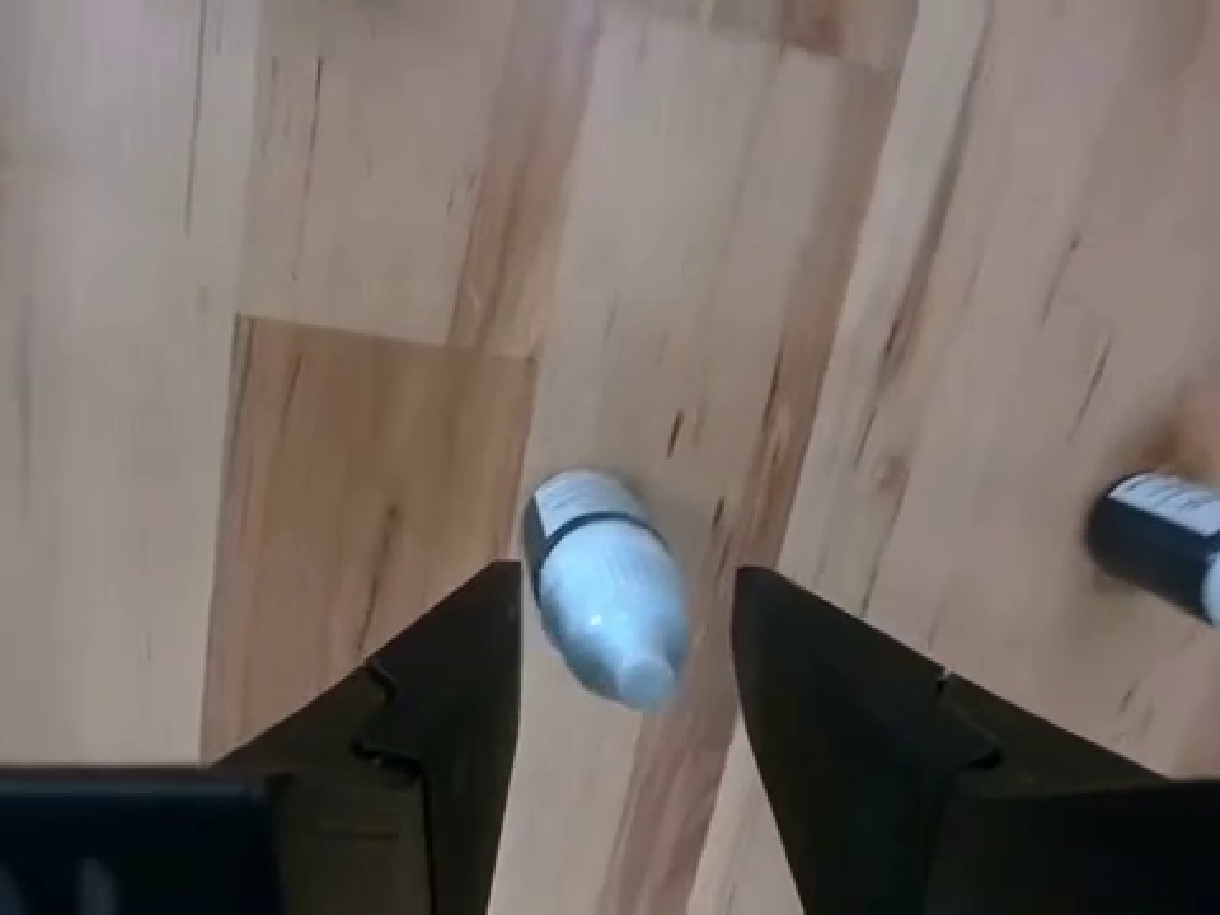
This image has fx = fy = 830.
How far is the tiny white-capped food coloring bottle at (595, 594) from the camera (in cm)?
10.3
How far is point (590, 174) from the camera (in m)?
0.116
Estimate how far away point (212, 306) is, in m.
0.114
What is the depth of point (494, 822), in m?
0.086
